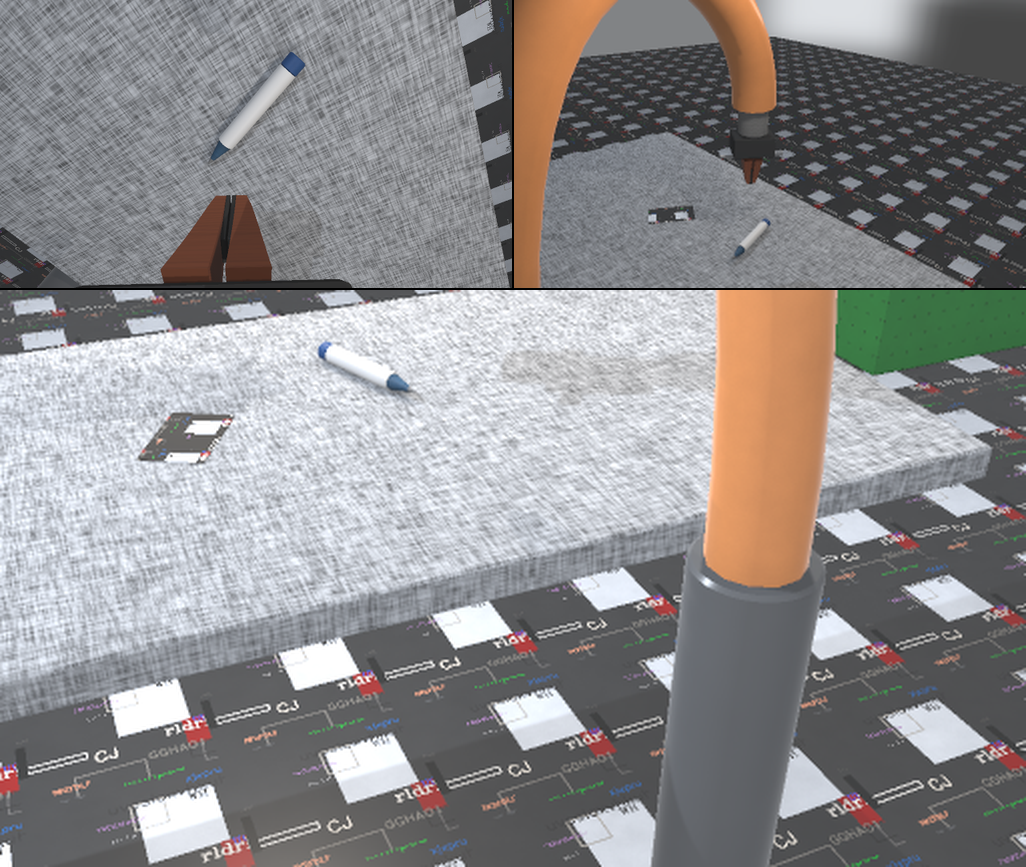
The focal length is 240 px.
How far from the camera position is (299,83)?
21.3 centimetres

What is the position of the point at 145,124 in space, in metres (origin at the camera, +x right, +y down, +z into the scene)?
(-0.105, -0.019, 0.229)

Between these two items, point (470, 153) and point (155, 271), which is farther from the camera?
point (155, 271)

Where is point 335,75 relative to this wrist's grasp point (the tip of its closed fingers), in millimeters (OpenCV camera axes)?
(81, -89, 96)

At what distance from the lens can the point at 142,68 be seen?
207 millimetres

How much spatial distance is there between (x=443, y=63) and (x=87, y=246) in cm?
42.6

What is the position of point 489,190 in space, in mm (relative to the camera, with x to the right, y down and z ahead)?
(255, 51, 262)

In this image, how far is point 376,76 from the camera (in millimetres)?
210

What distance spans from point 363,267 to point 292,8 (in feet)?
1.033

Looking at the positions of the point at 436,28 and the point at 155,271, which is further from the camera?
the point at 155,271

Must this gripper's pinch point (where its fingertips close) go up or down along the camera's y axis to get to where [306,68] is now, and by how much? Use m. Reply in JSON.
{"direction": "up", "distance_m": 0.095}

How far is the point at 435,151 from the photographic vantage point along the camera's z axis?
0.242 m

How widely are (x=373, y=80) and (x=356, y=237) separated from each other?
187 millimetres

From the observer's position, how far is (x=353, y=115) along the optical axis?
225mm

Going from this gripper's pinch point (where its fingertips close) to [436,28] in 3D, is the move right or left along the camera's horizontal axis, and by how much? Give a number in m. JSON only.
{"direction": "right", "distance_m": 0.158}

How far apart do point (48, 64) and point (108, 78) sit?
0.050 meters

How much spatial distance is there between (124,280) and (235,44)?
0.333 metres

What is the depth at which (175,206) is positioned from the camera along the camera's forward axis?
0.885 ft

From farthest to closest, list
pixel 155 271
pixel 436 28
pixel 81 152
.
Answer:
pixel 155 271 → pixel 81 152 → pixel 436 28

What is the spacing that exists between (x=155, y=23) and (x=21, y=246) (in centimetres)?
148.5

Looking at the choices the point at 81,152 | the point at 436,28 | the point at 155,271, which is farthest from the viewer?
the point at 155,271

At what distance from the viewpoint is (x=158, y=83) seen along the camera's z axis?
213 mm

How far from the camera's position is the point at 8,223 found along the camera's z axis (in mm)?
279

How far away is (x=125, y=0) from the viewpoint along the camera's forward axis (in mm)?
186

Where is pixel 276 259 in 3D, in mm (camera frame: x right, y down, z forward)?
(26, 146, 305)

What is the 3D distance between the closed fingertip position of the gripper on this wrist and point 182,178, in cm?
15.5
